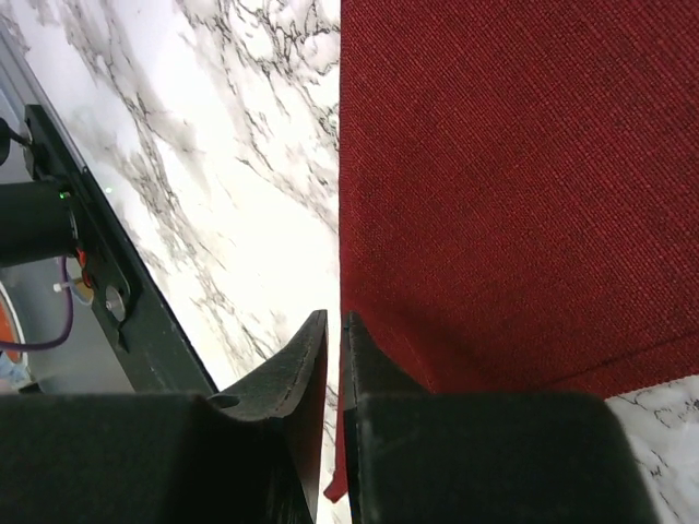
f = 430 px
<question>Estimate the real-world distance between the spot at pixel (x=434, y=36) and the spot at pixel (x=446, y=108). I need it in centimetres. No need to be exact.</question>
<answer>Approx. 2 cm.</answer>
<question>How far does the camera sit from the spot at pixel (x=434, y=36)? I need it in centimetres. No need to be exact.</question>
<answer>Approx. 13 cm.</answer>
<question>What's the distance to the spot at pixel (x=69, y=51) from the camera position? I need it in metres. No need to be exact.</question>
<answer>Approx. 0.30 m.</answer>
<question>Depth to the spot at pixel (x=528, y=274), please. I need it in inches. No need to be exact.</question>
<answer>Approx. 5 in.</answer>
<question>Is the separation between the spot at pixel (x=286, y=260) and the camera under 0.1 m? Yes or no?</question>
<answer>No.</answer>
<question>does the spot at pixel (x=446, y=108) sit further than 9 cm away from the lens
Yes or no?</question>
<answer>Yes.</answer>
